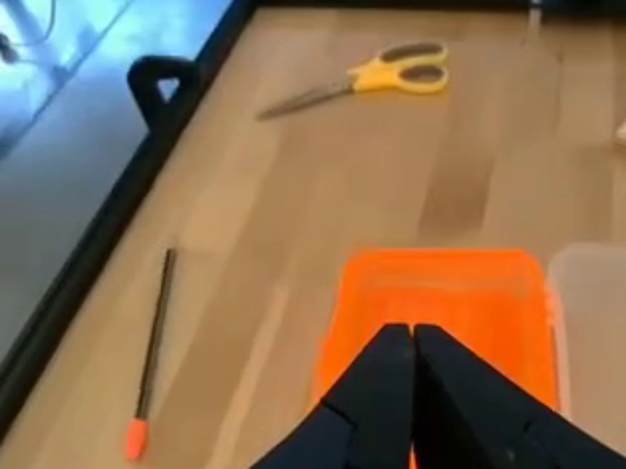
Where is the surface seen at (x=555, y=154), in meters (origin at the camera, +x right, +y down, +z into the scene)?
(0.199, -0.066, 0.516)

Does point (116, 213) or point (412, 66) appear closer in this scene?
point (116, 213)

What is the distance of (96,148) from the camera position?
207.1 cm

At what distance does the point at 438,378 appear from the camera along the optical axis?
0.269 feet

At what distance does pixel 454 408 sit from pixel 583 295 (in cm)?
38.1

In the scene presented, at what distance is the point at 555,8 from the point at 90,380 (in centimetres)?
53.3

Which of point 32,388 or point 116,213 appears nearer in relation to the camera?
point 32,388

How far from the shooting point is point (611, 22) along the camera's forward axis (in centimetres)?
61.4

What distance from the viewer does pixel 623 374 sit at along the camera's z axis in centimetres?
38.0

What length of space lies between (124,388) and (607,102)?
1.491 feet

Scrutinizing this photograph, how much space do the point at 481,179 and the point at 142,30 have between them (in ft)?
7.442

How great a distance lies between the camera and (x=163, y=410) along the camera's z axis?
1.413 ft

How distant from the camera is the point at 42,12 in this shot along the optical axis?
2.718m

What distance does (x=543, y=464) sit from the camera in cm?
5.9

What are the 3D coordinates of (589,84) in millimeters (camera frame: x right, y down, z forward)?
(248, -134, 563)

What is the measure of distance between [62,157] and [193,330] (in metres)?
1.763

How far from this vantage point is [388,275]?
0.448 m

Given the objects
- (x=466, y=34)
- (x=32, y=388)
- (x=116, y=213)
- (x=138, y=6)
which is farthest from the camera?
(x=138, y=6)

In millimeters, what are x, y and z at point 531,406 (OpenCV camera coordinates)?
(25, 20, 73)

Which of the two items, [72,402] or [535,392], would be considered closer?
[535,392]

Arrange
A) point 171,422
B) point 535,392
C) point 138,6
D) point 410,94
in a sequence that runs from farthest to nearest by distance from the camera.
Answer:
point 138,6
point 410,94
point 171,422
point 535,392

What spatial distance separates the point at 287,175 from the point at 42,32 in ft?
7.938

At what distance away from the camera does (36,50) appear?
2.522 metres
